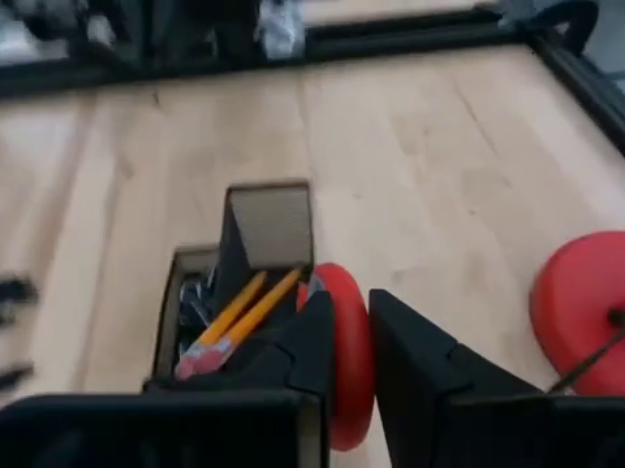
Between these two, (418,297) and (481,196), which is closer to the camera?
(418,297)

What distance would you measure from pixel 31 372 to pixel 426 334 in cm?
32.1

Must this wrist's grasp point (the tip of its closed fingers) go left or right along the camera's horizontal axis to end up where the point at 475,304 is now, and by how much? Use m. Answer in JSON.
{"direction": "right", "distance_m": 0.114}

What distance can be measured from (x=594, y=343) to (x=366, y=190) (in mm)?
211

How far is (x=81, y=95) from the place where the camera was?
1.627 ft

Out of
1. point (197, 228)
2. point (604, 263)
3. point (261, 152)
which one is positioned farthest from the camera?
point (261, 152)

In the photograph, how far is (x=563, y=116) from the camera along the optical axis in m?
0.45

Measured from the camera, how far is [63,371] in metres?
0.29

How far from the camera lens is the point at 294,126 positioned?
448 mm

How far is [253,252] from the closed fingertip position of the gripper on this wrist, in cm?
16.3

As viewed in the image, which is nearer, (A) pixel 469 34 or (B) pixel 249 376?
(B) pixel 249 376

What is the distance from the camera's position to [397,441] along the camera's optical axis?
0.246 ft

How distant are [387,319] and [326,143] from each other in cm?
36.5

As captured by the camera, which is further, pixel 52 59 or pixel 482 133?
pixel 52 59

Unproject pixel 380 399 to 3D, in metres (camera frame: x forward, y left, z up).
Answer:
(0.085, -0.014, -0.034)

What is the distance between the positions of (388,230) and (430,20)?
1.123 feet

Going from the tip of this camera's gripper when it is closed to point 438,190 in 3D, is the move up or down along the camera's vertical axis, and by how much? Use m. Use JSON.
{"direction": "up", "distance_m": 0.059}

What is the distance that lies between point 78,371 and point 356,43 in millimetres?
457

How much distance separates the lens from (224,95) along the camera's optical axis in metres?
0.48

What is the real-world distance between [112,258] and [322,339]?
0.33 metres

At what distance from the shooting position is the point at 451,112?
17.91 inches

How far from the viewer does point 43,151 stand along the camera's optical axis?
1.434 ft

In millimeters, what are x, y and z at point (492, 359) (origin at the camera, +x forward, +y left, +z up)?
(292, -125, -87)

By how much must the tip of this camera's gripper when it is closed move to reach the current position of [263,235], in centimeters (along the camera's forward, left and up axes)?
(15.3, 4.0, 1.8)

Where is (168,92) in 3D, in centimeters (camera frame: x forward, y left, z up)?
(49.2, 17.0, 16.6)

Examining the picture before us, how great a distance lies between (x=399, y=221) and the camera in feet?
1.21

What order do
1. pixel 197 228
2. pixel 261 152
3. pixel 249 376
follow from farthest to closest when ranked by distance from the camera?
pixel 261 152, pixel 197 228, pixel 249 376
